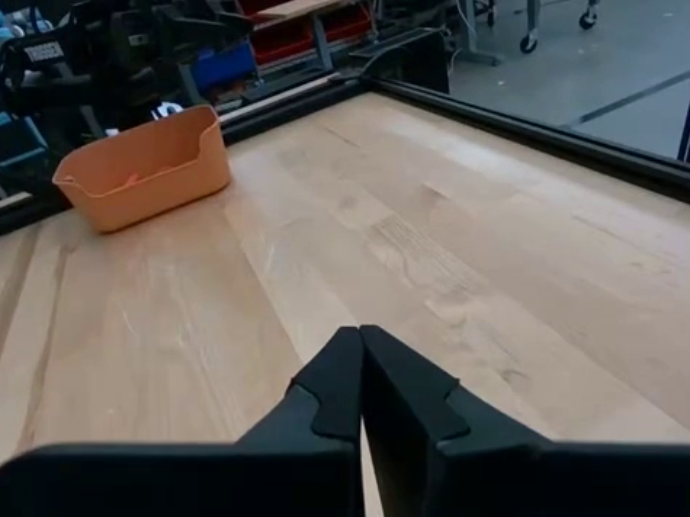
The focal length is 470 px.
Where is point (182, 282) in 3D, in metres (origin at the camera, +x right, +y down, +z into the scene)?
(-0.150, 0.022, 0.424)

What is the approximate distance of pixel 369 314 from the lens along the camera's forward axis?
333mm

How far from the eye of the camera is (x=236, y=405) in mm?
291

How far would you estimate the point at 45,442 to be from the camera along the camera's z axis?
30.1 centimetres

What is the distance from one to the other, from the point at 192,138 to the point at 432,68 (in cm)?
218.4

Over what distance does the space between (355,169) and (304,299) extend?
22.1 cm

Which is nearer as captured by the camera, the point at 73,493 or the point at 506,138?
the point at 73,493

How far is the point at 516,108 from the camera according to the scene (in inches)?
105.94

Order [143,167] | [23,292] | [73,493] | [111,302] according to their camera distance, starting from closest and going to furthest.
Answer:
[73,493] < [111,302] < [23,292] < [143,167]

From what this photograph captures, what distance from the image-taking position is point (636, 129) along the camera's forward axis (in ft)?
7.073

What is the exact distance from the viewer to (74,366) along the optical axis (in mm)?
359

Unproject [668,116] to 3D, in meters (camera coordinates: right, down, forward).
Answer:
(1.444, -0.634, 2.182)

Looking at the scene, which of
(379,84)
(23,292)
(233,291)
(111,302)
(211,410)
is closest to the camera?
(211,410)

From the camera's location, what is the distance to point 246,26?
53.5 cm

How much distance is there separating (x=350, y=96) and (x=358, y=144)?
20.2 centimetres

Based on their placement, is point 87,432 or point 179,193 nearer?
point 87,432

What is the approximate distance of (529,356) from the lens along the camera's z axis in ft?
0.899

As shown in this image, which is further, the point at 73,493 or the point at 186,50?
the point at 186,50

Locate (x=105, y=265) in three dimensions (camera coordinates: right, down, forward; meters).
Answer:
(-0.259, 0.007, 0.490)

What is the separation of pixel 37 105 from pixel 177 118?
254 mm

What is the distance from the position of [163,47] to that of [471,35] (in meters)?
3.606

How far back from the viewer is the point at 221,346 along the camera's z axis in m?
0.340

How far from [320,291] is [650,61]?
3152 mm
